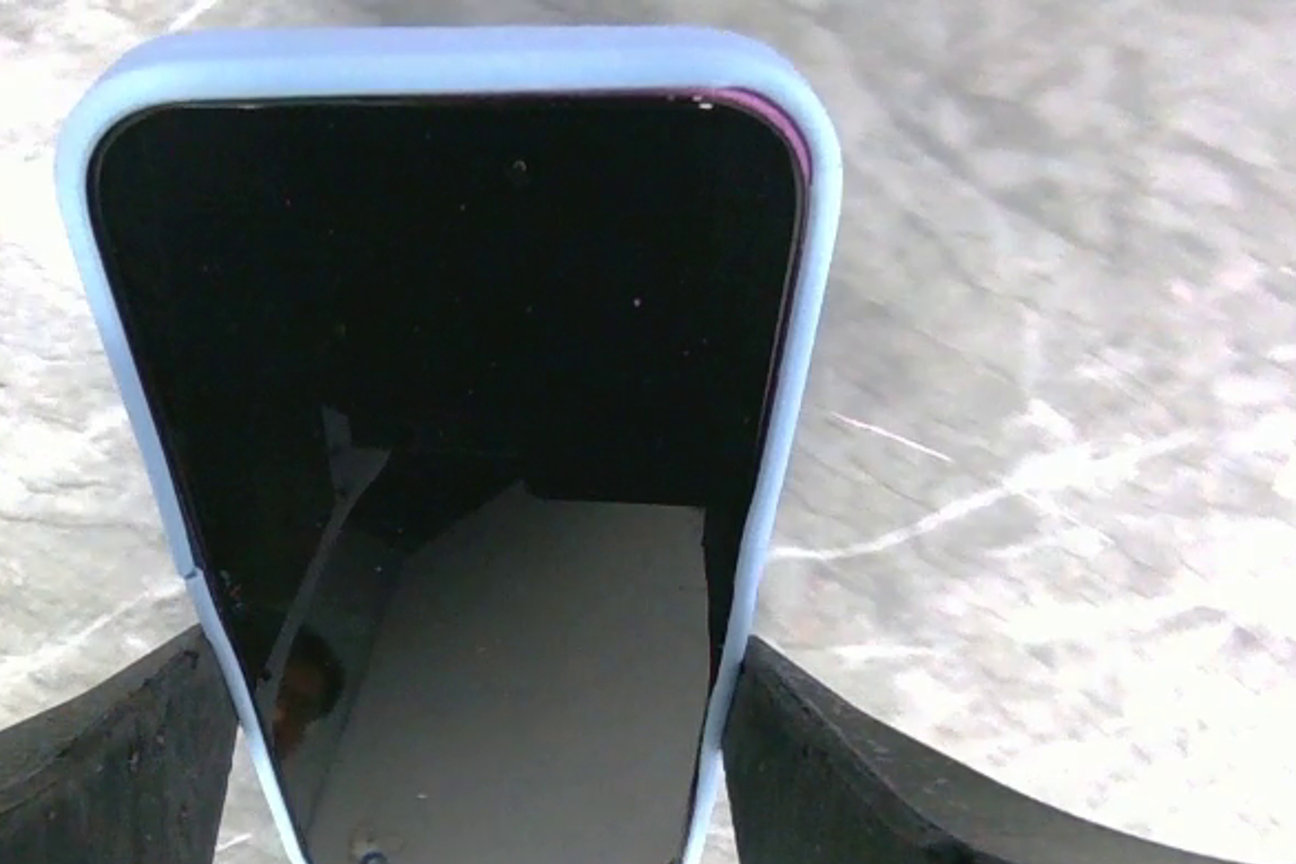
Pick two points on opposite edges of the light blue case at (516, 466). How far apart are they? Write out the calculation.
Physical span ~ 7.5 cm
Endpoints: (147, 466), (788, 466)
Span in pixels = 788 - 147 = 641 px
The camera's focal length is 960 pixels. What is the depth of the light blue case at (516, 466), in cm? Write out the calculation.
Distance = focal length * physical span / span in pixels = 960 * 7.5 / 641 = 11.2 cm
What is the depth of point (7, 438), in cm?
17.6
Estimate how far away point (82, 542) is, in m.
0.190
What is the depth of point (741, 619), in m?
0.128
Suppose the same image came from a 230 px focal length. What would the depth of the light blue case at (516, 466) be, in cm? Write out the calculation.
Distance = focal length * physical span / span in pixels = 230 * 7.5 / 641 = 2.7 cm
